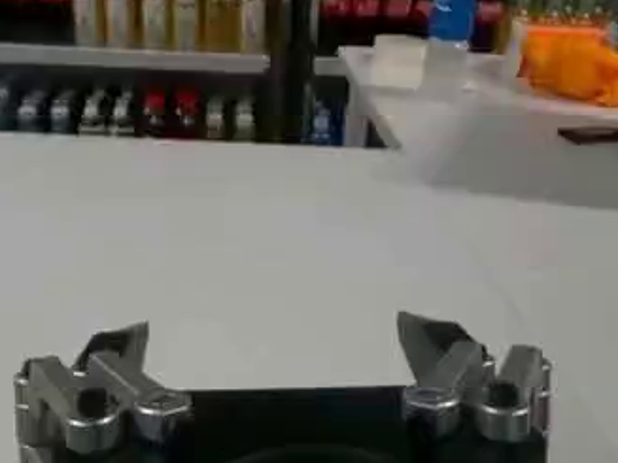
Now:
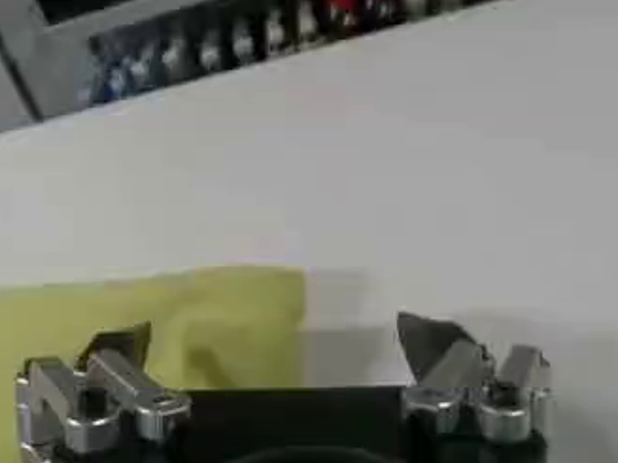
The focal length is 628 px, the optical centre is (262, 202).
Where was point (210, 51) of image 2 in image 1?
[29, 108]
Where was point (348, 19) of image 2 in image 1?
[155, 119]
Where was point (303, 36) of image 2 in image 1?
[115, 121]
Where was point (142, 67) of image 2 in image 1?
out of view
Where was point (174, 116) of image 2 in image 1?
out of view
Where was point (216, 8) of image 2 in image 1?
[49, 72]
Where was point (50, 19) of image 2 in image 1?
out of view
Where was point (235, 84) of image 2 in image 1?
out of view
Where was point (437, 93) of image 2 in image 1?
[115, 190]
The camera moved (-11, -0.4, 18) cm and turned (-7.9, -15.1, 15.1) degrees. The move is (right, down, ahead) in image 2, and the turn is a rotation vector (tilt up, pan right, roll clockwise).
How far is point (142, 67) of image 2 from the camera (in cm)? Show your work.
Match in image 1: out of view, so can't triangulate
Estimated depth: about 133.5 cm
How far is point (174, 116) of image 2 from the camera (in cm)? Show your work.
Match in image 1: out of view, so can't triangulate
Estimated depth: about 53.4 cm
